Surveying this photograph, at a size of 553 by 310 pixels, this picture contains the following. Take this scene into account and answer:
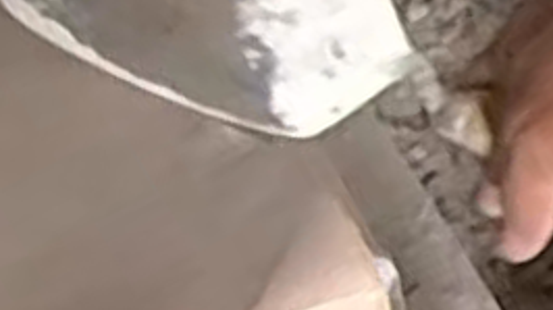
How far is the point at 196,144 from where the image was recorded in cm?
64.1

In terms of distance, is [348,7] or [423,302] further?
[423,302]

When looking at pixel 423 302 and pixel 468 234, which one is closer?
pixel 423 302

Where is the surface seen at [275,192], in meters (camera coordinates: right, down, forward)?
(0.000, 0.016, 0.585)

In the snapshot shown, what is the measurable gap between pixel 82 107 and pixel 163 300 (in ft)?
0.460

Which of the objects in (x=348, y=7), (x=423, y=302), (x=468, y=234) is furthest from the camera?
(x=468, y=234)

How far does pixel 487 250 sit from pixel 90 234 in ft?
1.384

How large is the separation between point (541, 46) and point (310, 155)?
0.121m

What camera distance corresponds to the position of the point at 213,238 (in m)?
0.585

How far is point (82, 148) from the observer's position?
2.114 ft

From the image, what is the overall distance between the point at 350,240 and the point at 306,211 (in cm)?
2.4

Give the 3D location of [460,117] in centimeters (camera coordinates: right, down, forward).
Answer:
(6.9, -1.4, 52.5)

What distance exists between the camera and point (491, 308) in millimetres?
879

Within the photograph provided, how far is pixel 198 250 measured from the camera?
58.0 centimetres

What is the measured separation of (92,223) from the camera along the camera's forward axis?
610 mm

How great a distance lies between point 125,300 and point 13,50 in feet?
0.618

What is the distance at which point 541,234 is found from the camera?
0.523 meters

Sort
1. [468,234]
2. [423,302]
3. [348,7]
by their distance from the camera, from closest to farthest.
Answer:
[348,7] < [423,302] < [468,234]

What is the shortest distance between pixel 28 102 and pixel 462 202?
398 millimetres

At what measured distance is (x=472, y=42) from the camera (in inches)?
40.08

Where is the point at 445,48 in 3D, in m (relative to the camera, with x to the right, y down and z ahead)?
(0.125, -0.078, 1.036)

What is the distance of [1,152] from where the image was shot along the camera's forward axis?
2.113 feet
